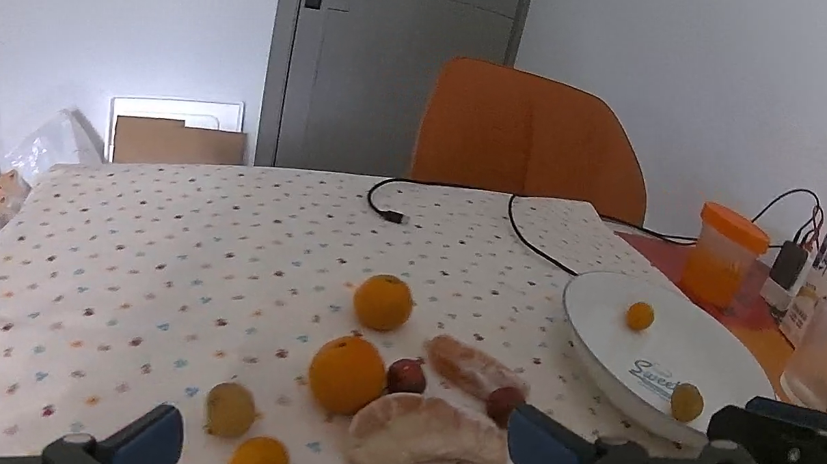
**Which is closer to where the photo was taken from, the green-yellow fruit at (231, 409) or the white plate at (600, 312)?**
Closer: the green-yellow fruit

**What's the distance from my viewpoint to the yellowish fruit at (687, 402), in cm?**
That's 29.1 cm.

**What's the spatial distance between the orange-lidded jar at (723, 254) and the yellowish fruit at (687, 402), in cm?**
Just about 31.3 cm.

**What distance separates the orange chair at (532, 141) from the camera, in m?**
Approximately 0.840 m.

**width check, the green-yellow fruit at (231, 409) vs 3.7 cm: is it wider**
no

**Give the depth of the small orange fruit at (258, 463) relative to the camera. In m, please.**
The depth is 0.216 m.

